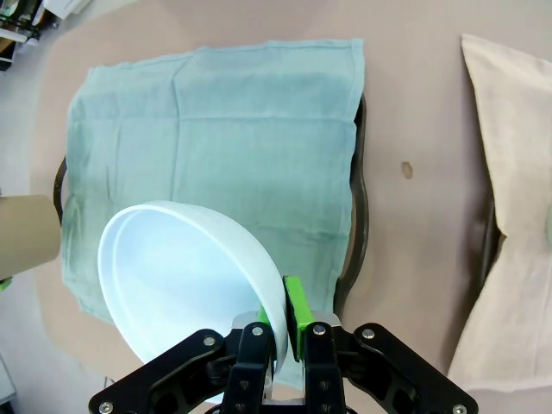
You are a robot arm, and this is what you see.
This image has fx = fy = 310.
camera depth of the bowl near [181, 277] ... 6.7 inches
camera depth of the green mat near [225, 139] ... 12.4 inches
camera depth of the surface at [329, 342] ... 3.9 inches
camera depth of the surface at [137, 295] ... 6.7 inches
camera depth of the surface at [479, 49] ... 9.3 inches
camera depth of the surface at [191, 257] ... 6.5 inches
